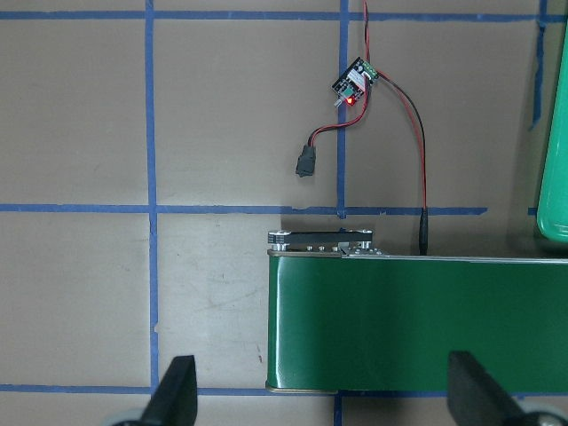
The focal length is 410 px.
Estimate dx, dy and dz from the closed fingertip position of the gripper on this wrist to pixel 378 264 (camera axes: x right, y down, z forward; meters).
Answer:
(0.089, -0.002, 0.294)

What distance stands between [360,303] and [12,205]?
1.479 feet

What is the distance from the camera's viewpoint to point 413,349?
1.507ft

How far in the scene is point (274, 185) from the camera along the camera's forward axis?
521 millimetres

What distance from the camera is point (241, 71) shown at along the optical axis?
511mm

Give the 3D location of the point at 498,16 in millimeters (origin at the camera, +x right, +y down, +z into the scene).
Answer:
(261, -244, 504)

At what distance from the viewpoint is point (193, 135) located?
517 millimetres

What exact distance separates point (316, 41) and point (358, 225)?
23.5 cm

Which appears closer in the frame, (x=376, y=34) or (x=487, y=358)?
(x=487, y=358)

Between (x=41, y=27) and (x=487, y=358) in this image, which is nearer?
(x=487, y=358)

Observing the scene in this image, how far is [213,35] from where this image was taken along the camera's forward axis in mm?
508

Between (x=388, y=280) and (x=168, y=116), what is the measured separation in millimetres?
331

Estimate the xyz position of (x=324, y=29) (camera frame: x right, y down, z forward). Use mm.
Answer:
(47, -228, 507)

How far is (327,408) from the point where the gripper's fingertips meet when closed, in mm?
430

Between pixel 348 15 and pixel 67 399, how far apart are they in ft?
2.01

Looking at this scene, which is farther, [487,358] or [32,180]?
[32,180]

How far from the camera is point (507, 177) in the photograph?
0.52 m

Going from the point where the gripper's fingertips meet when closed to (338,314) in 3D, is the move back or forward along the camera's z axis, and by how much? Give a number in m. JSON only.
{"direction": "forward", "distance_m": 0.297}

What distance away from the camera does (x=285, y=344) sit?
460 millimetres

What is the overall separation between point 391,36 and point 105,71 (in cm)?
35.8

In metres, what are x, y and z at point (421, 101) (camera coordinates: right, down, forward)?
(0.168, -0.141, 0.513)

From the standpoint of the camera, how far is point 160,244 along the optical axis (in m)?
0.53

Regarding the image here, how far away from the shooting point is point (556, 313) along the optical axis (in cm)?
45.6

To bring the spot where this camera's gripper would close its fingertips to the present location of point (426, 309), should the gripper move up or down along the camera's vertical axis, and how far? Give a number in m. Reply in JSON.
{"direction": "down", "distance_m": 0.048}

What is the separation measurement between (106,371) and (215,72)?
411mm
